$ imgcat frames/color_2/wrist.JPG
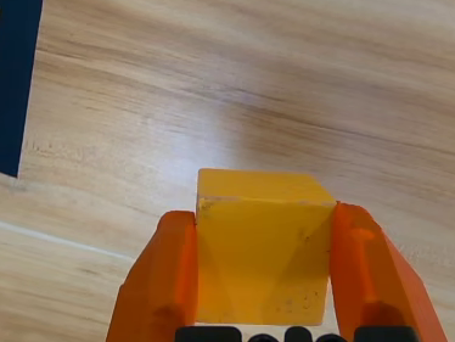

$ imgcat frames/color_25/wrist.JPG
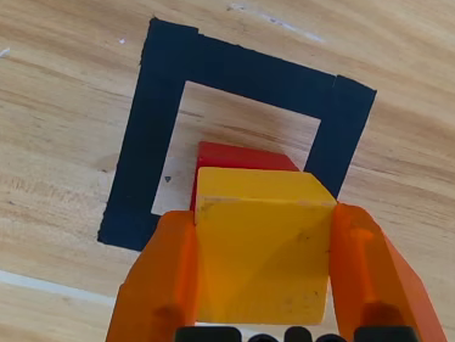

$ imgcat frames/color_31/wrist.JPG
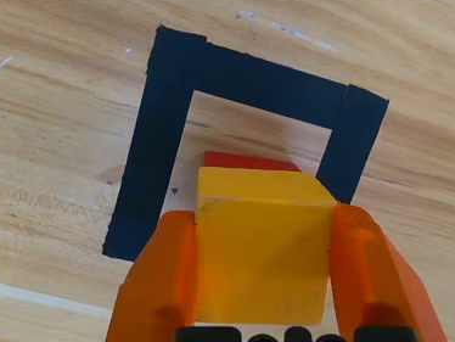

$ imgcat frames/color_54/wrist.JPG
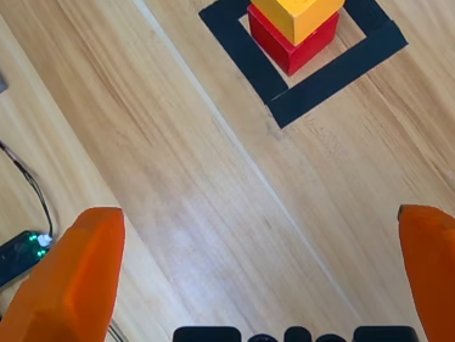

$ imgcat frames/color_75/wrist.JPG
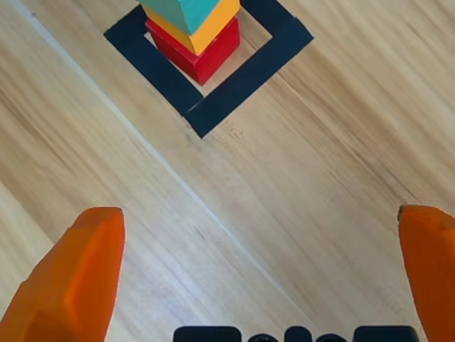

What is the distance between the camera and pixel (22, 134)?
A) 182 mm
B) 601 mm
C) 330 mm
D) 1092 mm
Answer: C)
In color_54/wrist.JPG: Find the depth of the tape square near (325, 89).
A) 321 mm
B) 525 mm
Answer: A)
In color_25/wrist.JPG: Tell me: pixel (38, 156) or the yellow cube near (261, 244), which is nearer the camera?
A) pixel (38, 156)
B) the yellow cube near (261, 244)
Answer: B)
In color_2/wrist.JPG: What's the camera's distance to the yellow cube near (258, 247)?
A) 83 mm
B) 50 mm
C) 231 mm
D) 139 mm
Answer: D)
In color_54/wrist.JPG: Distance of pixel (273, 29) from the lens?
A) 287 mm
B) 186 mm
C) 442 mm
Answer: A)
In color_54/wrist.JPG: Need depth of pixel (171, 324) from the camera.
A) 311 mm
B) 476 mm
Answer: A)
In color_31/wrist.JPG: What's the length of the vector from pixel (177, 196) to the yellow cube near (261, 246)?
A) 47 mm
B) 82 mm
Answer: B)
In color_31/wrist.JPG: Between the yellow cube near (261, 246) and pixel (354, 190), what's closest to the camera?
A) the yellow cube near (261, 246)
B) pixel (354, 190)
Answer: A)
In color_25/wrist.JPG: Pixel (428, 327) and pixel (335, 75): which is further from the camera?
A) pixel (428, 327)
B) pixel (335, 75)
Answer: B)
